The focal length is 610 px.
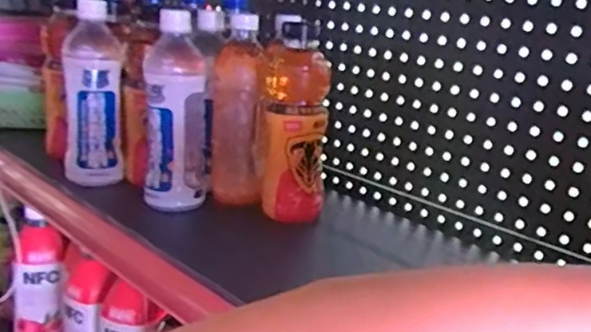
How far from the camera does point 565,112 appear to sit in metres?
0.240

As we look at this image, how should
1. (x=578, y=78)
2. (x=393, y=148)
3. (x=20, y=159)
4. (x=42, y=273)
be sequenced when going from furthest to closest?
(x=42, y=273) > (x=20, y=159) > (x=393, y=148) > (x=578, y=78)

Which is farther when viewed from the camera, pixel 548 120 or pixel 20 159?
pixel 20 159

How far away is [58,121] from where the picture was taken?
0.827m

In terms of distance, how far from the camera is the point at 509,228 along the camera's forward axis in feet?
0.875

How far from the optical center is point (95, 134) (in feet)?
2.465

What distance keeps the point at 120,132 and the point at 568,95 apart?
61.2cm

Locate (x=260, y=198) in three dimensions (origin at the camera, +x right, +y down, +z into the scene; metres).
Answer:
(-0.037, 0.037, 0.704)

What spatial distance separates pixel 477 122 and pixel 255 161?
17.68 inches

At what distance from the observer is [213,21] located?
0.723 m

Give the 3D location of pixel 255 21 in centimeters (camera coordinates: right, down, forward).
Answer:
(-4.2, -16.0, 68.8)

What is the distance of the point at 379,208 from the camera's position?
29.63 inches

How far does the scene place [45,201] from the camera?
855 millimetres

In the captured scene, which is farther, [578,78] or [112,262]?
[112,262]

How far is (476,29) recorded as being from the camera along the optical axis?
0.868 feet

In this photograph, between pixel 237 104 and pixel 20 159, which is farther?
pixel 20 159

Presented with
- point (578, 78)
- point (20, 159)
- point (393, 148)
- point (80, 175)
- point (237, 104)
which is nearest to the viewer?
point (578, 78)

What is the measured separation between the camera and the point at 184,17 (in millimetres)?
668

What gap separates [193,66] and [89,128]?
156 millimetres

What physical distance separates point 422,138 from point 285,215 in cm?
39.7

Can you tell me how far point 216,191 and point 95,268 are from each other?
25.4cm

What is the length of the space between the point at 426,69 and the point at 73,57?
1.792ft

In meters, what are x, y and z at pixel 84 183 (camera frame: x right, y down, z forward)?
(-0.253, 0.022, 0.779)
